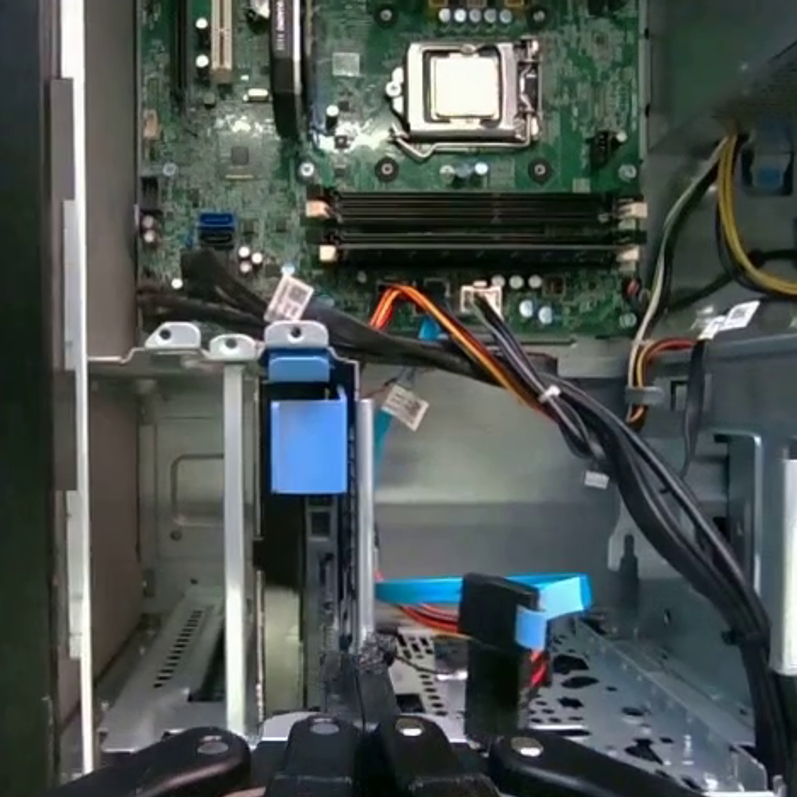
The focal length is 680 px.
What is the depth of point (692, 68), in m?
0.302
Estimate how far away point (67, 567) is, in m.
0.178
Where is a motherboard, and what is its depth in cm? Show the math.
Position in the image: (353, 145)
Edge pixels: (145, 169), (639, 169)
Size in pixels = 639 - 145 = 494 px
Physical size ≈ 24.1 cm
Depth = focal length · physical size / size in pixels = 680 · 24.1 / 494 = 33.2 cm
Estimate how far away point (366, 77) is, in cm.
32.8
